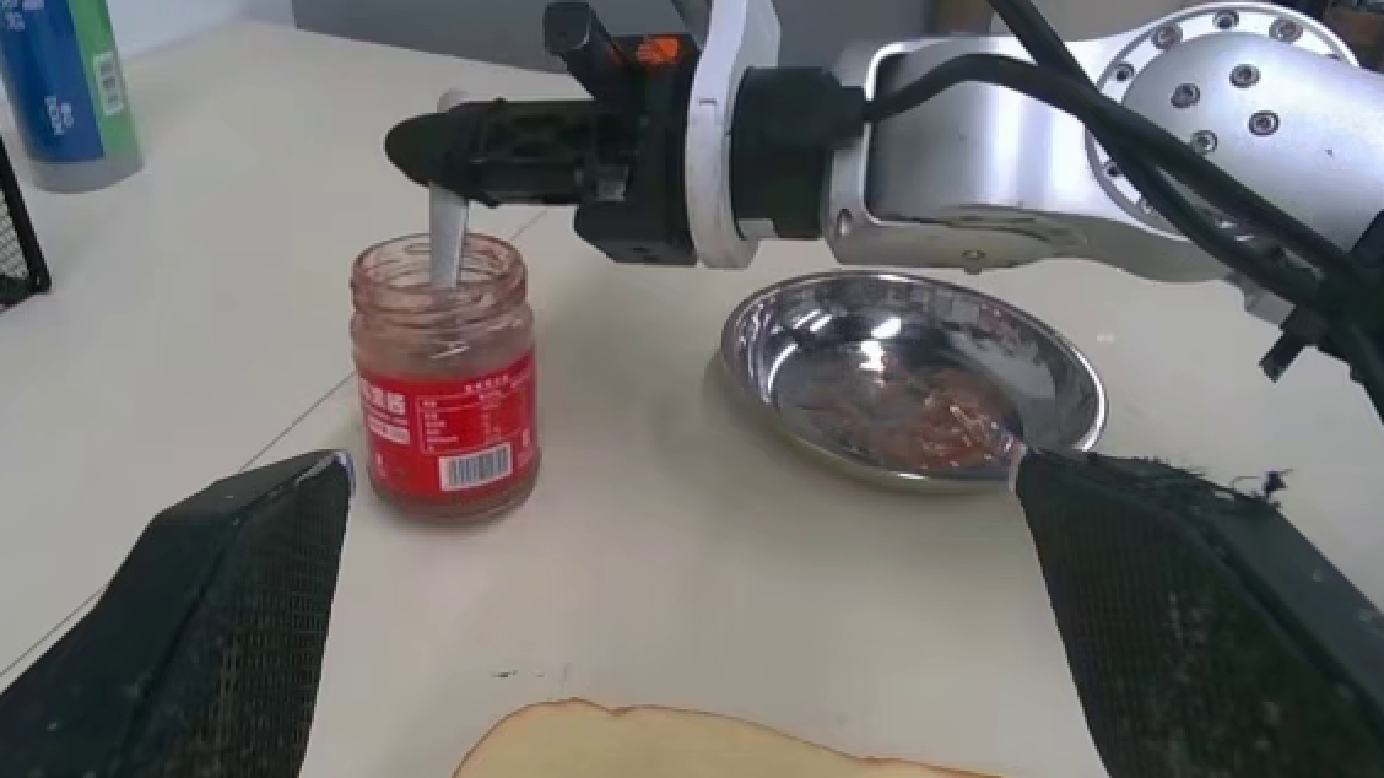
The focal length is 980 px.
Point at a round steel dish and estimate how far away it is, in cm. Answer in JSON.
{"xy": [914, 381], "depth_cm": 38.0}
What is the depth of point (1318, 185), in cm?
20.6
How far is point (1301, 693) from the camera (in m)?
0.061
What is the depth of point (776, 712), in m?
0.255
